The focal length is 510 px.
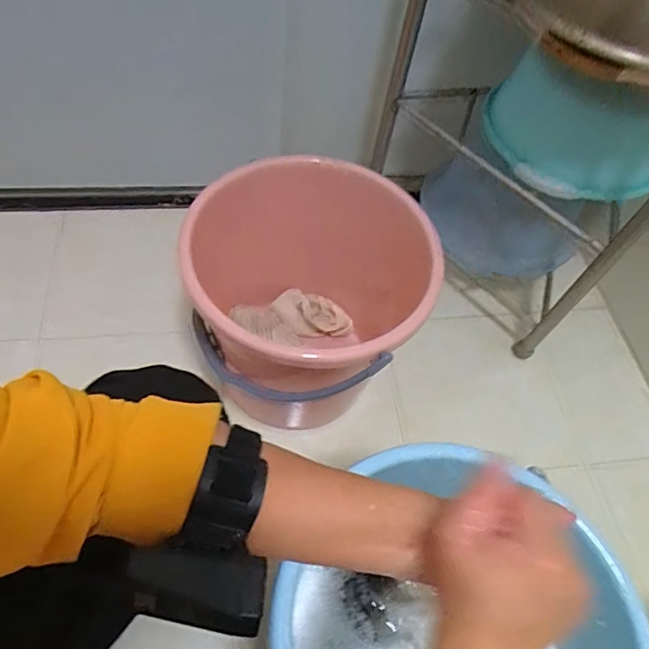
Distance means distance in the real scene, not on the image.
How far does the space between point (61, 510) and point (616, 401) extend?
0.935 metres

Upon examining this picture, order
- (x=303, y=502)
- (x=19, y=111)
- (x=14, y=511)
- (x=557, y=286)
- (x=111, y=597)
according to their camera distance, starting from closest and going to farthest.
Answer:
(x=14, y=511), (x=303, y=502), (x=111, y=597), (x=19, y=111), (x=557, y=286)

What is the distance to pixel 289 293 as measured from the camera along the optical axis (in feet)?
3.030

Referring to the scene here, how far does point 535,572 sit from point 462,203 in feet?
2.675

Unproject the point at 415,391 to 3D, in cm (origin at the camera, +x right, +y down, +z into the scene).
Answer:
(16.3, 12.0, 91.5)

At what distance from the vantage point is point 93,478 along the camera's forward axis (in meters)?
0.243

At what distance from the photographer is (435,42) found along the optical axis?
855 millimetres

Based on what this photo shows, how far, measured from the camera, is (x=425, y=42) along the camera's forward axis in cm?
82.2

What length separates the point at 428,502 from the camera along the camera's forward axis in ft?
1.010

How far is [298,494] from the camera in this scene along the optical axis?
0.950 feet

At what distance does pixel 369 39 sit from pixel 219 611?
1187 mm

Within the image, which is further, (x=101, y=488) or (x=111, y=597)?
(x=111, y=597)

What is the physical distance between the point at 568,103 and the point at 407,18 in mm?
269

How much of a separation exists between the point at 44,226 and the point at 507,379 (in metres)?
0.952

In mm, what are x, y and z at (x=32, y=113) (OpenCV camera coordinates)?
(-495, -358, 851)

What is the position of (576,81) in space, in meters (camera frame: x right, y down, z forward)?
(0.361, -0.348, 0.753)

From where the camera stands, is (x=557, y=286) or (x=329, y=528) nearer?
(x=329, y=528)

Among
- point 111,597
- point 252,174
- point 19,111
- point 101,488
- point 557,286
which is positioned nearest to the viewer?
point 101,488

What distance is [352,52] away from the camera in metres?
1.154

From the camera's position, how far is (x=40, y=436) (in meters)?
0.216

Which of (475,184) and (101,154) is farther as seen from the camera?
(101,154)

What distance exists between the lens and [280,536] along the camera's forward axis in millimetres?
285

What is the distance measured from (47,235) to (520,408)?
96.8 centimetres
